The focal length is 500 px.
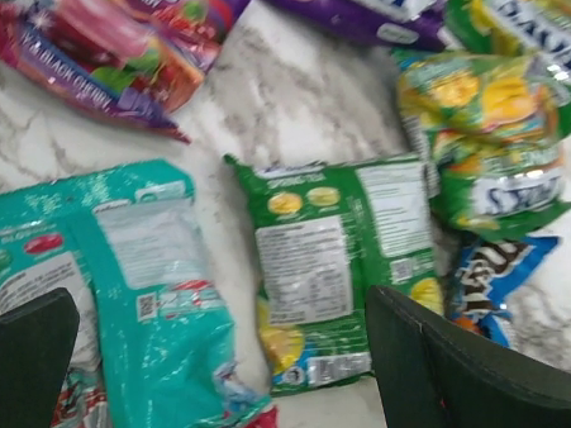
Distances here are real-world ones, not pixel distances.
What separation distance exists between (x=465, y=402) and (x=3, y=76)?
0.287 metres

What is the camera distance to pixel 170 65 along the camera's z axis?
267 millimetres

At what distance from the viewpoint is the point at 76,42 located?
9.61 inches

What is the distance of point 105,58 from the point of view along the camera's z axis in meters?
0.249

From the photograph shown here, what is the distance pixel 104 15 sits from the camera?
25.2 centimetres

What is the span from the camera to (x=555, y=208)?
377mm

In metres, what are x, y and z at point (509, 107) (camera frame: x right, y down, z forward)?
(0.147, -0.070, 0.342)

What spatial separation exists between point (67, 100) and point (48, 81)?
0.044 ft

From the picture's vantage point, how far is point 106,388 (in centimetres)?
22.0

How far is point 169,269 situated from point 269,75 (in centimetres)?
16.1

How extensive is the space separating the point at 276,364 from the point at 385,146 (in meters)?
0.173

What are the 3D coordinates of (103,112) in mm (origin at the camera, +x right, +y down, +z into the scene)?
(-98, -55, 261)

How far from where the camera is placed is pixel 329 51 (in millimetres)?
362

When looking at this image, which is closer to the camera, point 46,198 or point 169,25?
point 46,198

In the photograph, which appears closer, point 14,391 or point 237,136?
point 14,391

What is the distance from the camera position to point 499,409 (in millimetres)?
75

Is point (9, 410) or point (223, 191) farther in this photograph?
point (223, 191)
